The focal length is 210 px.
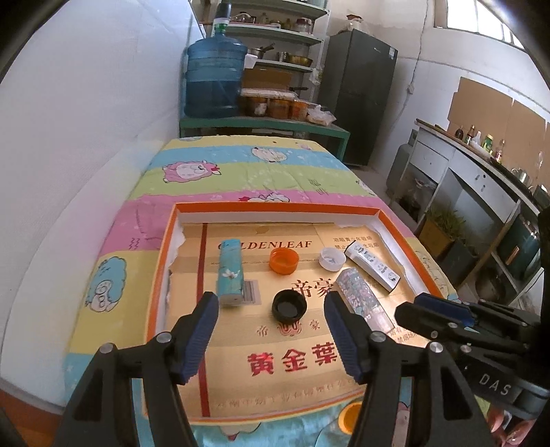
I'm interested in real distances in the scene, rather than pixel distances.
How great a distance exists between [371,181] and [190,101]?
175.9cm

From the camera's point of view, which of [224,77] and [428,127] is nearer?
[224,77]

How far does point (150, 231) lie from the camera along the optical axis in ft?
0.797

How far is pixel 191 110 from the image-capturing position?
2.484ft

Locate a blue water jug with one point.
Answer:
[215, 79]

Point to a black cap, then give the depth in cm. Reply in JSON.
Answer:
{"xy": [289, 305], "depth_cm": 18.6}

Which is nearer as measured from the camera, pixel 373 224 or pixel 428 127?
pixel 373 224

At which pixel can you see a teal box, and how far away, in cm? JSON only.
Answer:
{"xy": [230, 271], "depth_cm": 19.2}

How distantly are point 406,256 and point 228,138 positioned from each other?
569mm

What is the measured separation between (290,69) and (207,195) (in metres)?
2.063

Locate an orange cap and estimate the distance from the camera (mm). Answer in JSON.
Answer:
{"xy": [283, 261], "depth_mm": 223}

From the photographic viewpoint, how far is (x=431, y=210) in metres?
1.072

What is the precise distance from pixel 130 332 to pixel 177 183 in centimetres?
27.5

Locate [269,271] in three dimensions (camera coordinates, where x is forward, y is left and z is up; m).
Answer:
(0.219, 0.003, -0.033)

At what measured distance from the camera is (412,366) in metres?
0.059

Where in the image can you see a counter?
(481, 179)

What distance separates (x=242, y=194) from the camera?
33.5cm

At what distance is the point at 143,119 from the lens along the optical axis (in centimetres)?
34.6

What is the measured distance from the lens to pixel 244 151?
49.8 cm

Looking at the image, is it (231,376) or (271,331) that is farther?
(271,331)

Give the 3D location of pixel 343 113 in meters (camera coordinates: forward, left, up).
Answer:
(1.649, -0.667, 1.190)

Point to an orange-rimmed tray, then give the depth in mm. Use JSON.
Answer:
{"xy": [275, 206], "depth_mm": 270}

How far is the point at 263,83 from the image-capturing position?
824 millimetres
